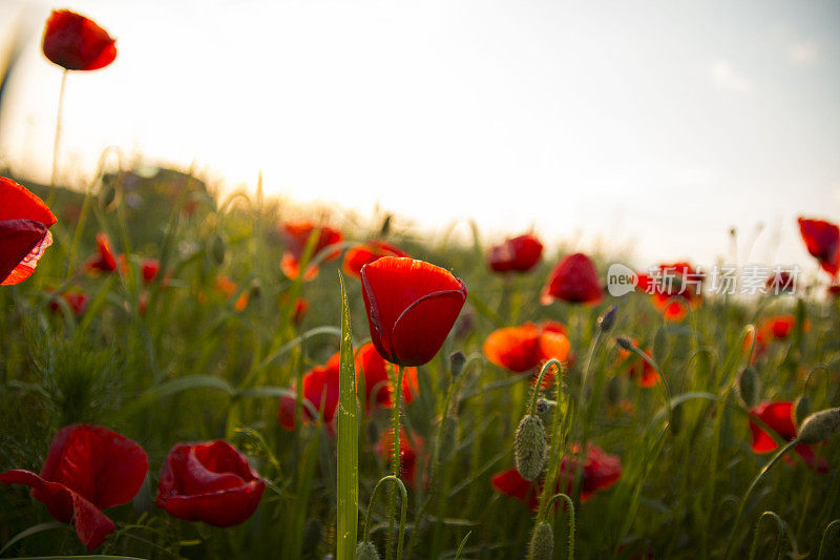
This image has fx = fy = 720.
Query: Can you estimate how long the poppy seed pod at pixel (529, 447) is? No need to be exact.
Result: Around 0.02 m
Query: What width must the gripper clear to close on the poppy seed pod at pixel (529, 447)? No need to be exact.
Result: Around 0.01 m
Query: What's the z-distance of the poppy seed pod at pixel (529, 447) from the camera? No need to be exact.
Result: Around 0.22 m
